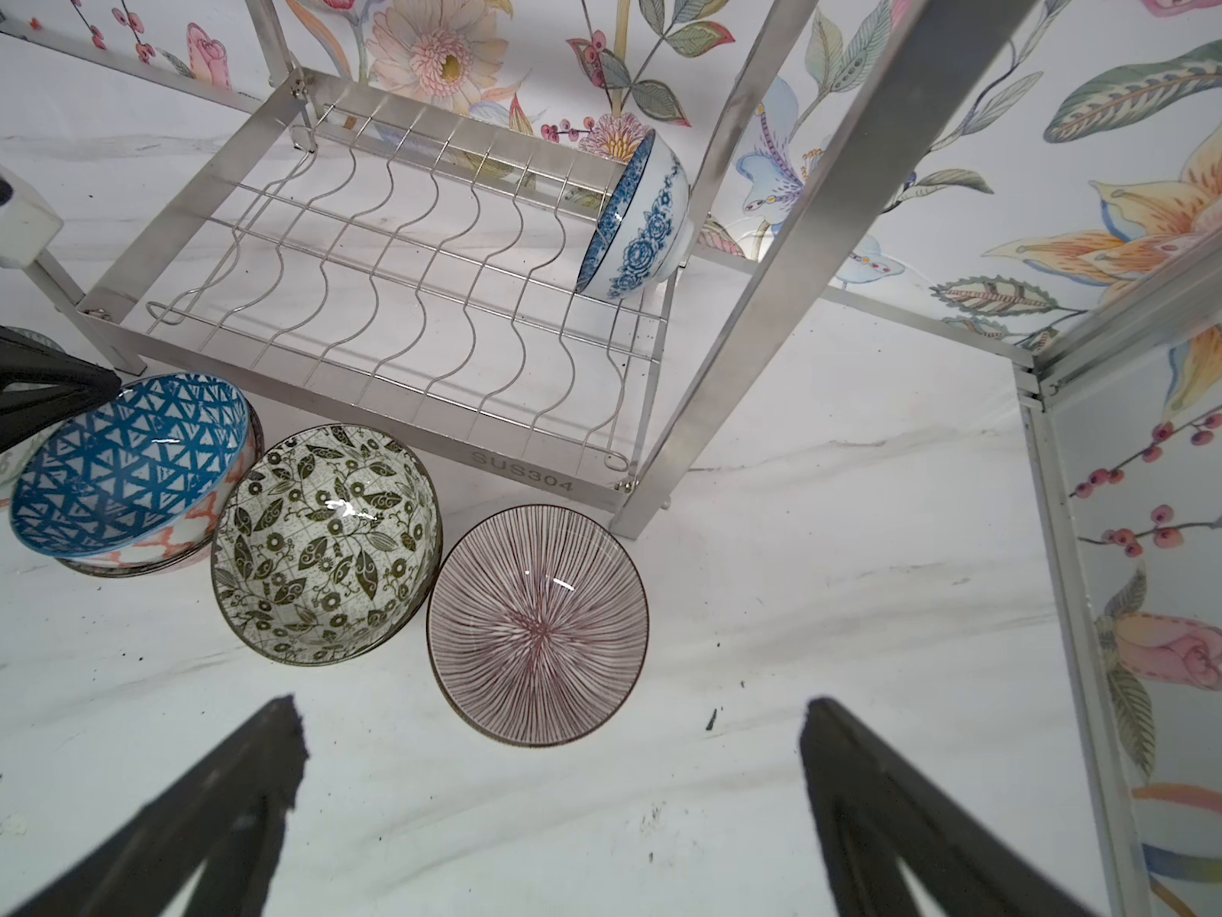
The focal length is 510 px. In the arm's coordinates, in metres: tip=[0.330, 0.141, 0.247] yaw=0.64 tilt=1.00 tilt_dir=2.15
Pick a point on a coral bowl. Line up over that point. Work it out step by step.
Coral bowl: at (166, 547)
Spot straight below the gripper: (506, 740)
Error right in the picture ≈ -0.177 m
Error up in the picture ≈ 0.082 m
Picture right, in the arm's axes = (cos(yaw), sin(yaw)) = (cos(0.64), sin(0.64)) = (0.802, 0.597)
Picture up, in the arm's axes = (-sin(yaw), cos(yaw)) = (-0.597, 0.802)
Move = error right × picture right + error up × picture up = -0.177 × (0.802, 0.597) + 0.082 × (-0.597, 0.802) = (-0.191, -0.040) m
Target = tip + move = (0.330, 0.141) + (-0.191, -0.040) = (0.139, 0.101) m
Length of the move = √((-0.191)² + (-0.040)²) = 0.195 m
Lined up already (within 0.02 m)? 0.195 ≥ 0.02, so no
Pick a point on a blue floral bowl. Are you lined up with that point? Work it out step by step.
Blue floral bowl: at (640, 218)
Spot straight below the gripper: (506, 740)
Error right in the picture ≈ 0.074 m
Error up in the picture ≈ 0.277 m
Picture right, in the arm's axes = (cos(yaw), sin(yaw)) = (cos(0.64), sin(0.64)) = (0.802, 0.597)
Picture up, in the arm's axes = (-sin(yaw), cos(yaw)) = (-0.597, 0.802)
Move = error right × picture right + error up × picture up = 0.074 × (0.802, 0.597) + 0.277 × (-0.597, 0.802) = (-0.106, 0.266) m
Target = tip + move = (0.330, 0.141) + (-0.106, 0.266) = (0.224, 0.407) m
Length of the move = √((-0.106)² + 0.266²) = 0.286 m
Lined up (within 0.02 m)? 0.286 ≥ 0.02, so no
